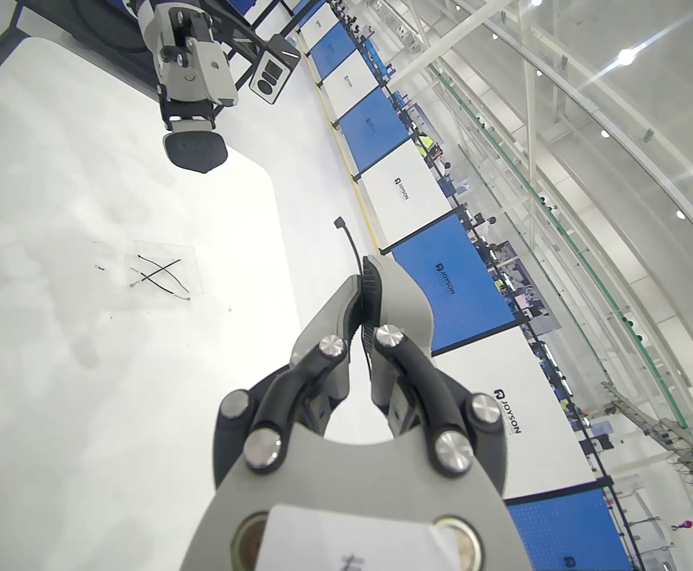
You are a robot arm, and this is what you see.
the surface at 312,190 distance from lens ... 3.00 m.
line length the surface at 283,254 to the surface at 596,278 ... 5.58 m.
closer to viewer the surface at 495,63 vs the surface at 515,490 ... The surface at 515,490.
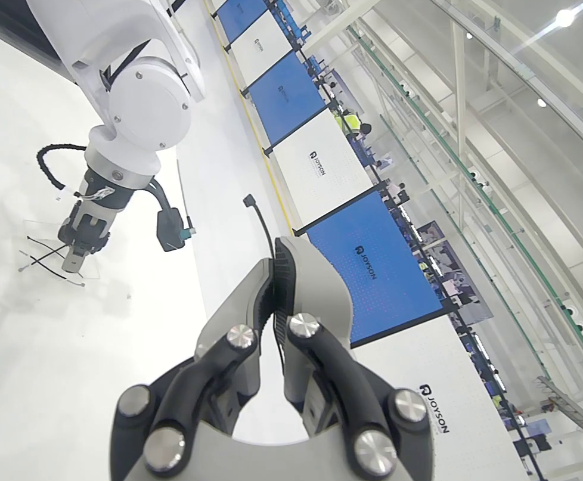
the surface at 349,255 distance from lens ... 3.38 m.
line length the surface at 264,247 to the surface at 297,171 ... 1.68 m.
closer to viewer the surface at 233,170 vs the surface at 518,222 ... The surface at 233,170.
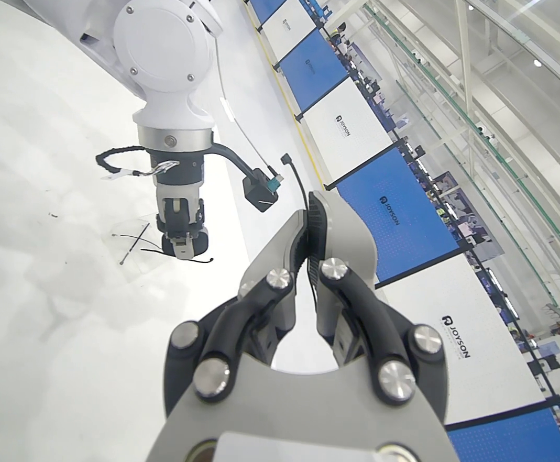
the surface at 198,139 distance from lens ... 0.26 m.
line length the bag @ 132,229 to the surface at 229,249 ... 0.23 m.
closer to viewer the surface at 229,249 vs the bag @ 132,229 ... The bag @ 132,229.
